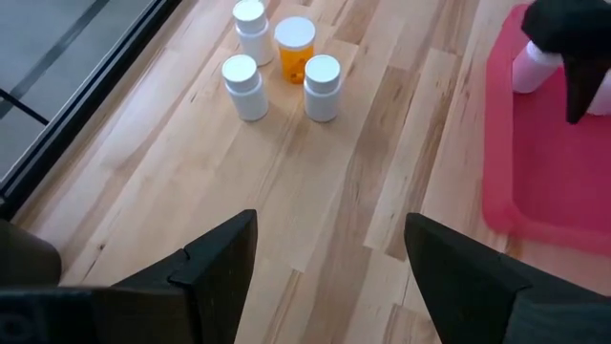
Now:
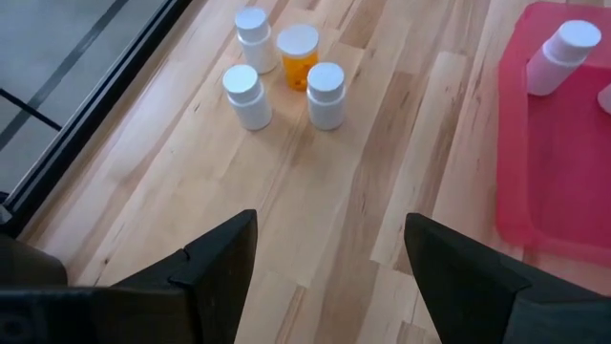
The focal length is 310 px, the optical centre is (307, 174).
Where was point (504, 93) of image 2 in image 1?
[491, 89]
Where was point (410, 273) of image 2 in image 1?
[402, 259]
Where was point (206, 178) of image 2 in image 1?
[203, 166]
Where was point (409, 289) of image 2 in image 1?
[400, 272]
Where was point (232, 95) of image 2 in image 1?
[231, 84]
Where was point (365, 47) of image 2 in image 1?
[359, 43]
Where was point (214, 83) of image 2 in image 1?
[210, 74]
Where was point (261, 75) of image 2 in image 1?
[258, 66]
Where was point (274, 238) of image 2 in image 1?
[270, 225]
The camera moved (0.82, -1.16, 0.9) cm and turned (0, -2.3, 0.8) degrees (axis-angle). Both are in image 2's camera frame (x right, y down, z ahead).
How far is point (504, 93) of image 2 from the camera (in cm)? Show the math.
Match in image 1: (491, 89)
Lens distortion: small
Corrected for the turn = (491, 89) rotated by (0, 2.3, -0.8) degrees = (507, 84)
Disparity in y = 84 - 93 = -9 px, too small to triangulate
Estimated depth ≈ 33.8 cm
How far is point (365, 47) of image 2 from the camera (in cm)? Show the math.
Match in image 1: (359, 43)
Lens distortion: small
Corrected for the turn = (359, 43) rotated by (0, 2.3, -0.8) degrees = (370, 41)
Disparity in y = 41 - 47 = -6 px, too small to triangulate
Estimated depth ≈ 40.2 cm
